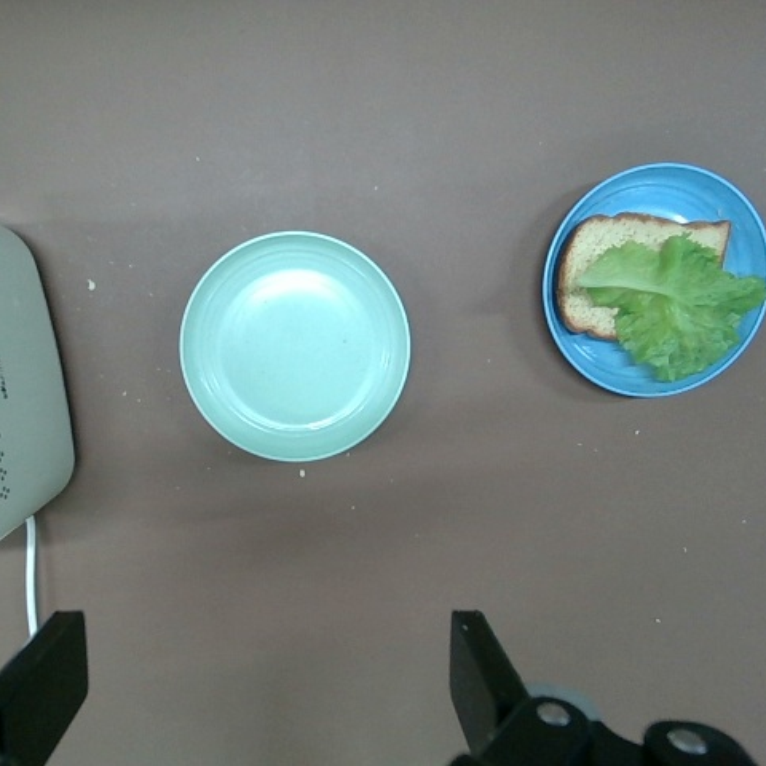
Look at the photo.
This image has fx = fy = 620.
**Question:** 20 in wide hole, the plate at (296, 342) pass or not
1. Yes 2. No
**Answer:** 1

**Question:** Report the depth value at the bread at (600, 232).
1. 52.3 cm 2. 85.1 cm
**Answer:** 1

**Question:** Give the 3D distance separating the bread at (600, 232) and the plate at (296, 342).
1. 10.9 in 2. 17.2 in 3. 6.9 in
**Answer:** 1

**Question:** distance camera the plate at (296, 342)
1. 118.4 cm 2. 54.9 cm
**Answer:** 2

